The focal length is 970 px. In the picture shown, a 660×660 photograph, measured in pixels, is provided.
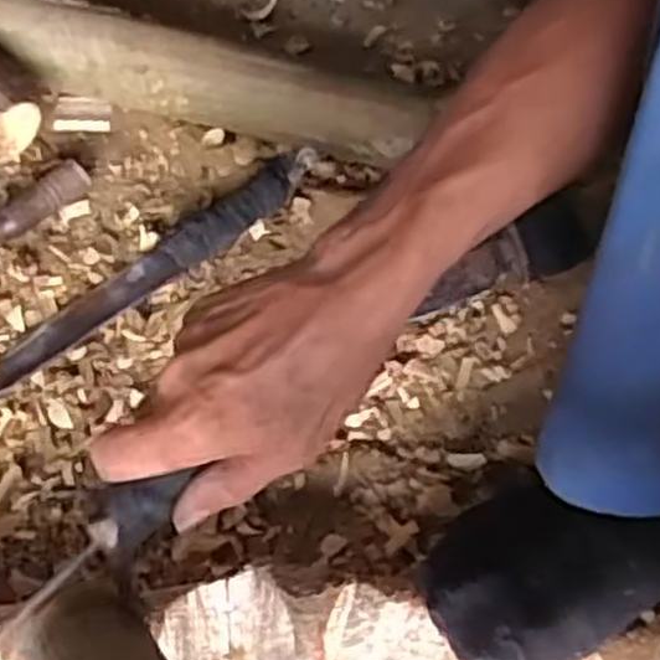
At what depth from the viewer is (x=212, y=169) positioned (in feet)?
2.255

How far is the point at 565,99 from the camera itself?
426 mm

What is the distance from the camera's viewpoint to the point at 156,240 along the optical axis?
2.188 feet

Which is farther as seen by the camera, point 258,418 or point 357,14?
point 357,14

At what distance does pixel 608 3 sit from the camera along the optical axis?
42.7 cm

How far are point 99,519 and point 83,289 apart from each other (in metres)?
0.245

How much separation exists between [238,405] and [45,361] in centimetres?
24.7

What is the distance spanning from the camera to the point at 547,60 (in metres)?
0.431

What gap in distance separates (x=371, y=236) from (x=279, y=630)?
0.216 meters

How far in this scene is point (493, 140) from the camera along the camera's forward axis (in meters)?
0.429

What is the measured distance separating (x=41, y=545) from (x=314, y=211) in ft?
0.925

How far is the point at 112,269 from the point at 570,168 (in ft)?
1.107

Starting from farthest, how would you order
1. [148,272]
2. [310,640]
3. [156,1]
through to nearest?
[156,1], [148,272], [310,640]

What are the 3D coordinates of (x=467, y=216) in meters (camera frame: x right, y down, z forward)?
(0.060, -0.050, 0.427)

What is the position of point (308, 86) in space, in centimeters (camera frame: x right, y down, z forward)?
(-1.5, -16.7, 65.3)

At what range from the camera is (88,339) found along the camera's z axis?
625 mm

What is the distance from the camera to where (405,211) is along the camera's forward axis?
0.428 m

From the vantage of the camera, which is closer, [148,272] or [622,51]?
[622,51]

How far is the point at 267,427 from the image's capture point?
42.1 cm

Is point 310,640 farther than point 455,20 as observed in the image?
No

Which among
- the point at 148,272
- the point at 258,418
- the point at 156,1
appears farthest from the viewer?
the point at 156,1

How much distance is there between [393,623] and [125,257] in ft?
1.008

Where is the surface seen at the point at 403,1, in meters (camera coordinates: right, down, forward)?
(0.060, -0.268, 0.779)
